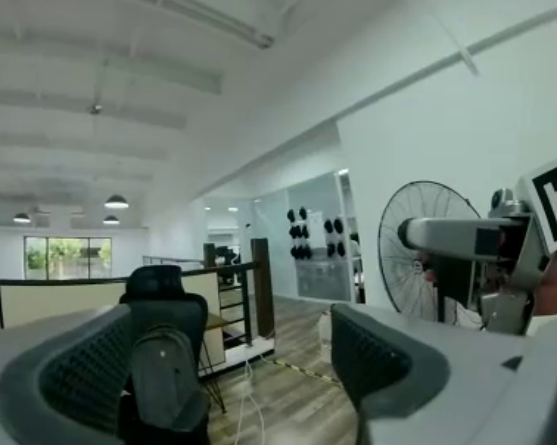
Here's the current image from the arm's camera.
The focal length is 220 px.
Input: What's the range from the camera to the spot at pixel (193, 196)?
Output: roughly 3.89 m
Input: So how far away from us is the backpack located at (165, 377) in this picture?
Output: roughly 0.78 m
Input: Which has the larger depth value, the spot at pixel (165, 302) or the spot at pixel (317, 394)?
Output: the spot at pixel (317, 394)
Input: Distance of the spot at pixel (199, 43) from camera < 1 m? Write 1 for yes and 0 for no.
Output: 0
